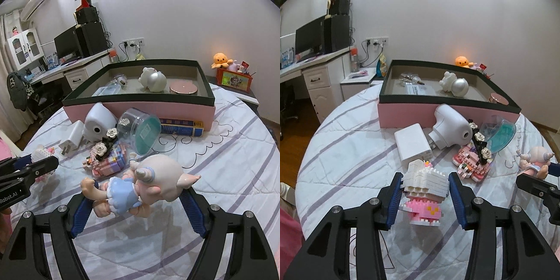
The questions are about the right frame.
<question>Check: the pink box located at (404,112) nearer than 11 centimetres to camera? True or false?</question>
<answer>false</answer>
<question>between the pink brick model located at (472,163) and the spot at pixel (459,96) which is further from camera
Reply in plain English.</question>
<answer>In this photo, of the pink brick model located at (472,163) and the spot at pixel (459,96), the more distant one is the spot at pixel (459,96).</answer>
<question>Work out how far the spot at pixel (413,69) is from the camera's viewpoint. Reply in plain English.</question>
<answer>The spot at pixel (413,69) sits 35.6 centimetres from the camera.</answer>
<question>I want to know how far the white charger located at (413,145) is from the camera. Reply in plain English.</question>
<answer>The camera is separated from the white charger located at (413,145) by 16.5 centimetres.</answer>
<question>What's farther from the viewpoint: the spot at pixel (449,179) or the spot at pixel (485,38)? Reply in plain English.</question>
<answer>Comparing the spot at pixel (485,38) and the spot at pixel (449,179), the more distant object is the spot at pixel (485,38).</answer>
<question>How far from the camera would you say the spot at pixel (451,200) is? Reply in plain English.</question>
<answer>From the lens, the spot at pixel (451,200) is about 14.0 centimetres away.</answer>
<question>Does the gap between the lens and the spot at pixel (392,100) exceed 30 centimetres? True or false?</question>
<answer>false</answer>
